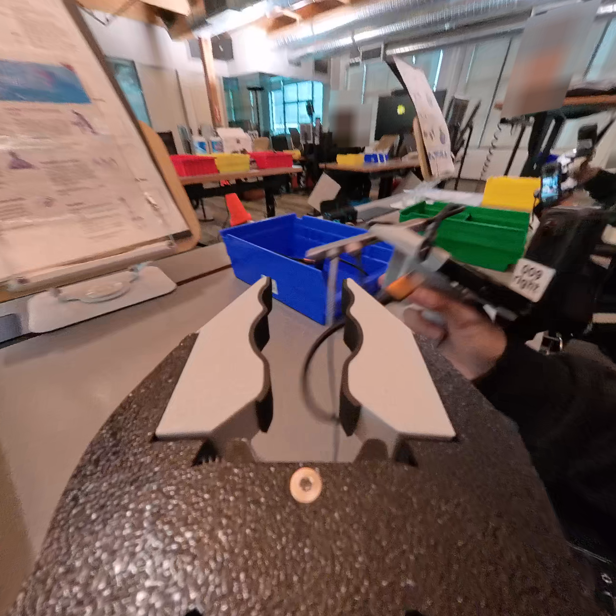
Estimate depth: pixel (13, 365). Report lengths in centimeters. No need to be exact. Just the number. 35
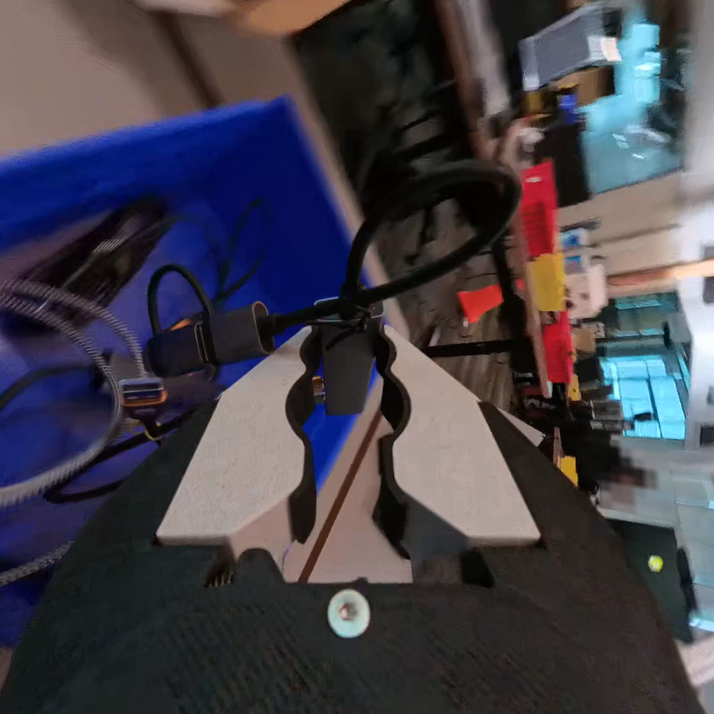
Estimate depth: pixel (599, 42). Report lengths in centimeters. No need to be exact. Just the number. 177
